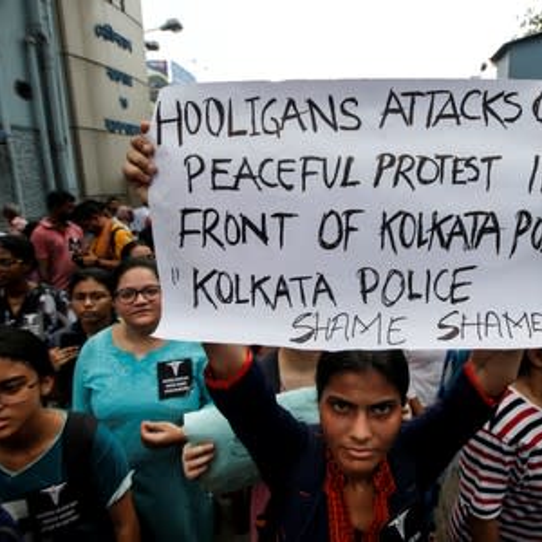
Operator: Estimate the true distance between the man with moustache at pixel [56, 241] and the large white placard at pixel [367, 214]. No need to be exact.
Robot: about 9 ft
